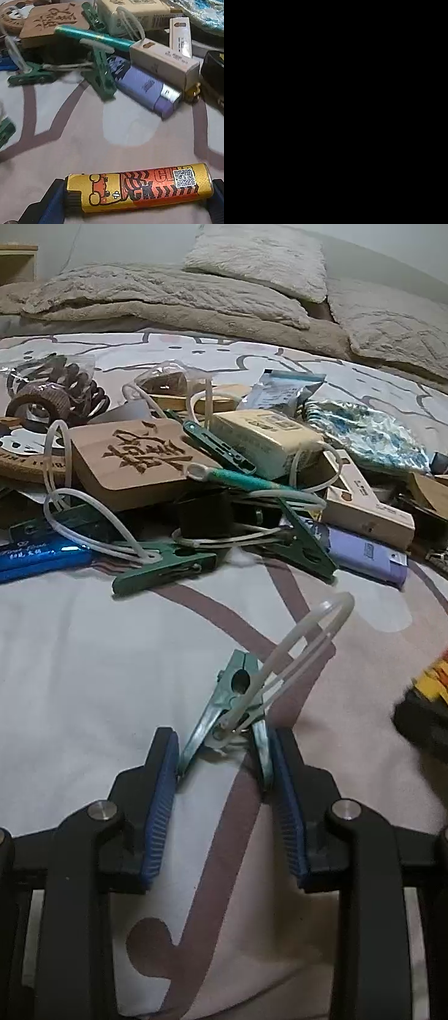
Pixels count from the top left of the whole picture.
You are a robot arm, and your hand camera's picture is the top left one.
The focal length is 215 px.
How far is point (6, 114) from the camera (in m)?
0.155
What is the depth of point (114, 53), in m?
0.181
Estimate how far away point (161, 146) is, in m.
0.132
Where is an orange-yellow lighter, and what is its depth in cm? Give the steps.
Location: (138, 188)
Opposite edges: (137, 170), (141, 209)
Apparent size = sqrt((141 - 137)^2 + (209 - 170)^2) = 39 px
Real size ≈ 2.0 cm
Distance from the camera = focal length * real size / apparent size = 215 * 2.0 / 39 = 11.0 cm
